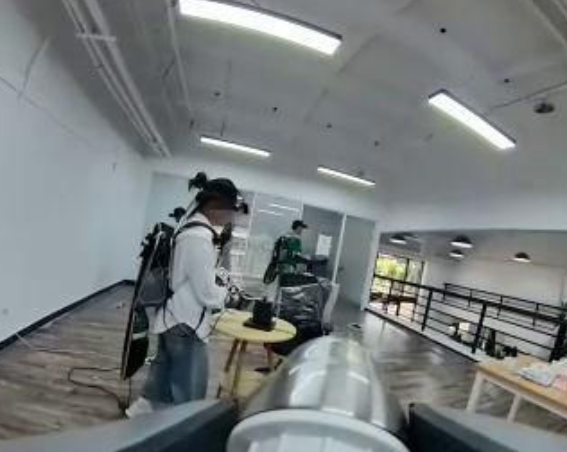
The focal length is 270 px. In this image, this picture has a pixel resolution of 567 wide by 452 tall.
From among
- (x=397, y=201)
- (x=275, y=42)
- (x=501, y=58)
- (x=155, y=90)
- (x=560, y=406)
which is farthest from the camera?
(x=397, y=201)

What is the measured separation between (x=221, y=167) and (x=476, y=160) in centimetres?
495.1

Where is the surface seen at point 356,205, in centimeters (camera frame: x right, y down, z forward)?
(160.5, -48.7, 590.8)

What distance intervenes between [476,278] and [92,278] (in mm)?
6934

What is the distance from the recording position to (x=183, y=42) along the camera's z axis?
334.7cm

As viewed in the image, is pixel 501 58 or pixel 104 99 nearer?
pixel 501 58

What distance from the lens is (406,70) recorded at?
294.7cm

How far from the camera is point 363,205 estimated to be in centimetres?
591.5

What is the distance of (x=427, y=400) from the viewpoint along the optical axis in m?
2.030

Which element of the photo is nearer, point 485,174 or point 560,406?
point 560,406

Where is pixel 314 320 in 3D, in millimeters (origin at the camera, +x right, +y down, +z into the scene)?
(282, 877, 2400)

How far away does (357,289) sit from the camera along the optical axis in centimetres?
537.1

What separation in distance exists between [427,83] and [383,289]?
3.795 meters

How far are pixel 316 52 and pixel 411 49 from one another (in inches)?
44.48

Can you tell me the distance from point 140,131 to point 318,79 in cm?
280.9

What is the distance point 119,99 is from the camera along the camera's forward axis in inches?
123.29

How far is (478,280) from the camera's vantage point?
179.90 inches

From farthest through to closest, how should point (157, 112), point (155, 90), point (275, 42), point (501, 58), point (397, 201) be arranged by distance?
point (397, 201)
point (157, 112)
point (155, 90)
point (275, 42)
point (501, 58)

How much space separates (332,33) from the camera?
6.030 ft

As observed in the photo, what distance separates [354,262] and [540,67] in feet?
14.771

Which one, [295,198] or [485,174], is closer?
[485,174]

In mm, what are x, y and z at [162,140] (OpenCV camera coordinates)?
(-2122, -1515, 4657)

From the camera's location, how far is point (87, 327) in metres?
2.738
